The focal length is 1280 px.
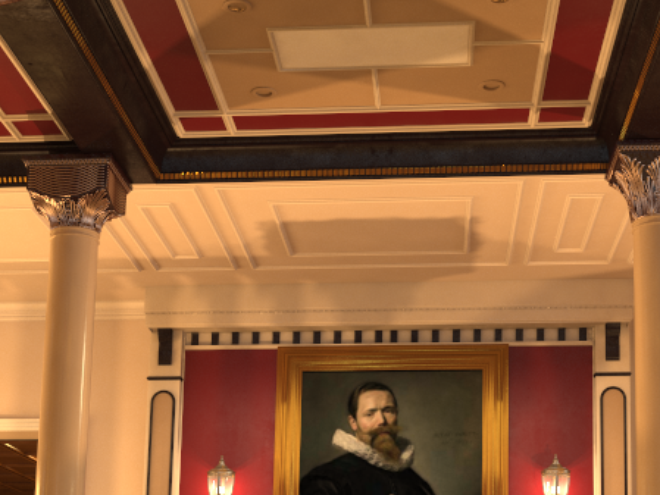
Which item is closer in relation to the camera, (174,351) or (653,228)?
(653,228)

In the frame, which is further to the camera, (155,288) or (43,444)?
(155,288)

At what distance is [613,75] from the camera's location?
348 inches

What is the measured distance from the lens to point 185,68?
8939 mm

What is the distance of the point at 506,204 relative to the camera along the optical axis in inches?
459

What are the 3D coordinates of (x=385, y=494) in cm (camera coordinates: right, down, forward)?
(64, 265, 1356)

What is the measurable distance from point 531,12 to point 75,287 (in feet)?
12.2

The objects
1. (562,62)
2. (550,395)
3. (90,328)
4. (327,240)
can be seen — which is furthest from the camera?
(550,395)

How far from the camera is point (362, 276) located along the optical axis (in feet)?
45.1

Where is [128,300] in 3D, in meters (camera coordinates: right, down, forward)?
(-2.29, 0.62, 14.70)

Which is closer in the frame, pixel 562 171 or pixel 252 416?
pixel 562 171

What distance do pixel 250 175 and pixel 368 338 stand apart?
15.0 feet

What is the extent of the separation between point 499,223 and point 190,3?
15.9 ft

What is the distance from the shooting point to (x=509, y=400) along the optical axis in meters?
13.8

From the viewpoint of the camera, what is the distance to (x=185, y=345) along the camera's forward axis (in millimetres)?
14284

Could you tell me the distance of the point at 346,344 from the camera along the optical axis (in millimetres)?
14130

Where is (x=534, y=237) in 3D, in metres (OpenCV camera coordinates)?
(1.96, -0.08, 12.45)

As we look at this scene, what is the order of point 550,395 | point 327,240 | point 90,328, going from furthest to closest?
point 550,395 → point 327,240 → point 90,328

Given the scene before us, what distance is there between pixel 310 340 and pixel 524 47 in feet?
20.5

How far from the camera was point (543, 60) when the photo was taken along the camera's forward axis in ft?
28.6

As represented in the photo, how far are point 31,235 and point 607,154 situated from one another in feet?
18.8

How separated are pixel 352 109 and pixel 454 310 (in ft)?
15.6

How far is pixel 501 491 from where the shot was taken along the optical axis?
1343 cm
